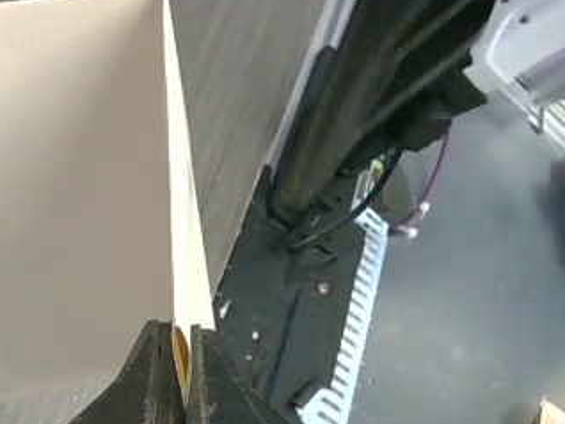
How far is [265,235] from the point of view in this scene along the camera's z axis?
20.11 inches

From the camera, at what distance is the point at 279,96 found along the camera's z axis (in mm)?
583

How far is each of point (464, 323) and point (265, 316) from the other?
0.710ft

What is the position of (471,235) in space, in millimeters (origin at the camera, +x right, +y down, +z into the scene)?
(174, 23, 675)

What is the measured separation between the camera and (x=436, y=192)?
0.668m

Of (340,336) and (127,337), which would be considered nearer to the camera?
(127,337)

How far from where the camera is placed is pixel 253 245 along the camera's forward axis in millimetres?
499

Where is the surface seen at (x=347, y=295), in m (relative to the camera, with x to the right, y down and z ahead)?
(0.048, 0.064, 0.537)

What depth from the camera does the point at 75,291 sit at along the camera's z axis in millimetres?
192

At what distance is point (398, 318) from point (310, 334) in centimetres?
9.9

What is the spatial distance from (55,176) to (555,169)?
75.3 centimetres

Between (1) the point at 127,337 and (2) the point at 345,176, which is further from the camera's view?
(2) the point at 345,176

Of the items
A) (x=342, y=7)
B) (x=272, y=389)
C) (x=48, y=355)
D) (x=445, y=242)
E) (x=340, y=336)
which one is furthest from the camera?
(x=342, y=7)

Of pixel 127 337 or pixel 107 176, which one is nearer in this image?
pixel 107 176

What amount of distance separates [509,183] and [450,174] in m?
0.096

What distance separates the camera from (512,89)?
2.757ft

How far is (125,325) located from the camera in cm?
20.4

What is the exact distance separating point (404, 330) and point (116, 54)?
1.465ft

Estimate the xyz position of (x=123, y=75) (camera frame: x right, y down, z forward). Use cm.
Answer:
(-3.7, -3.2, 16.0)

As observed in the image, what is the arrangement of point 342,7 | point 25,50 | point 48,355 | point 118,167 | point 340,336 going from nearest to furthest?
point 25,50
point 118,167
point 48,355
point 340,336
point 342,7

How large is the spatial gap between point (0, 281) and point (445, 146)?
559 millimetres

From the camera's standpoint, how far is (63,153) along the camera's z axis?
0.167 metres

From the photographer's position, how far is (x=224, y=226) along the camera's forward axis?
0.491 meters
